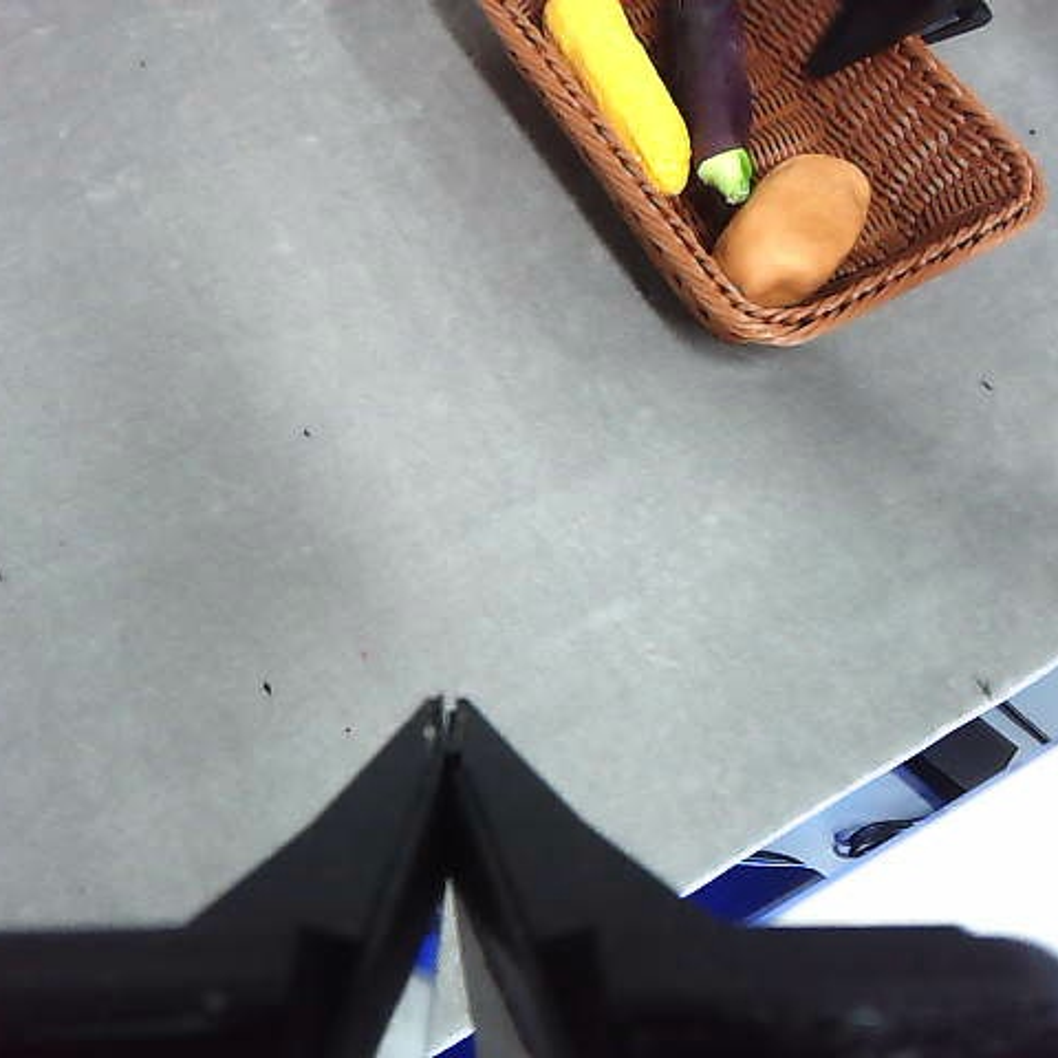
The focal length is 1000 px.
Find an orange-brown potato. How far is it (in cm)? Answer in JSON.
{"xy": [794, 228], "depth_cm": 46.3}
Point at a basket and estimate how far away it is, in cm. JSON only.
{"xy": [893, 270], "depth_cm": 42.9}
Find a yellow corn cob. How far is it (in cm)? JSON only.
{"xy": [618, 84], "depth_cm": 49.1}
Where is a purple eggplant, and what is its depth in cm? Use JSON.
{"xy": [715, 76], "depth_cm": 50.0}
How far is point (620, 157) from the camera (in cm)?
46.5
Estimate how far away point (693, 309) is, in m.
0.480
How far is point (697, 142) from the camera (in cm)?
49.7
